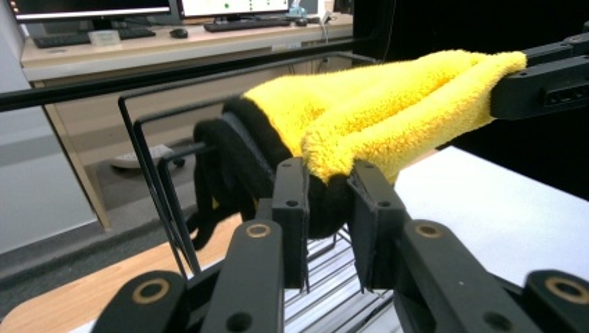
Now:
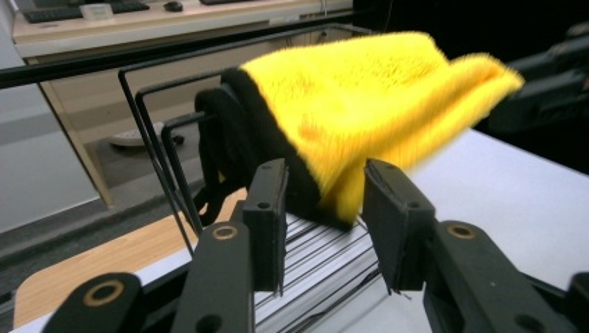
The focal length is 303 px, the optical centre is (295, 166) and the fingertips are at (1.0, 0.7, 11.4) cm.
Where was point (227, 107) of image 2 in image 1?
[229, 140]
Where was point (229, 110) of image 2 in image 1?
[232, 142]
